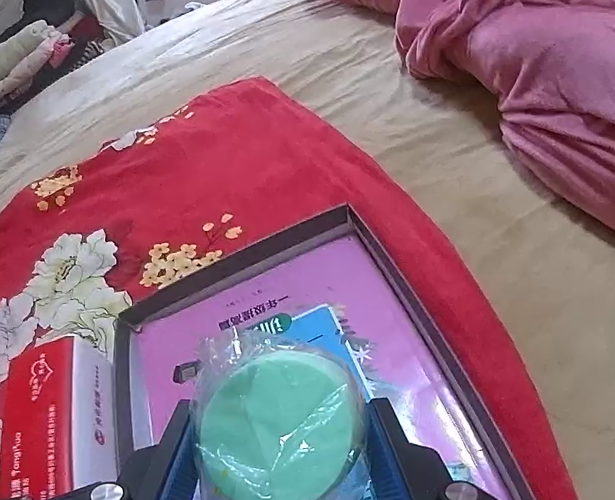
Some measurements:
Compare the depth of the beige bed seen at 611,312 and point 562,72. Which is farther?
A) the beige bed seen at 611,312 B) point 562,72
B
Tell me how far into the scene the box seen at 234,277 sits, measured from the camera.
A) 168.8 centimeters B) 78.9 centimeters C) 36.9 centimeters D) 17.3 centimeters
C
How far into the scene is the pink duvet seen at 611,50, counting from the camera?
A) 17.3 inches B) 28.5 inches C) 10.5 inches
C
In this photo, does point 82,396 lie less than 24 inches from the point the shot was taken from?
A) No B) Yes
B
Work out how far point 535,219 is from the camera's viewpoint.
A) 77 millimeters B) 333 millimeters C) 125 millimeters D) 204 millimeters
B
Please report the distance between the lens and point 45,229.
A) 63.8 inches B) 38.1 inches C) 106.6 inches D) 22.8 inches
D
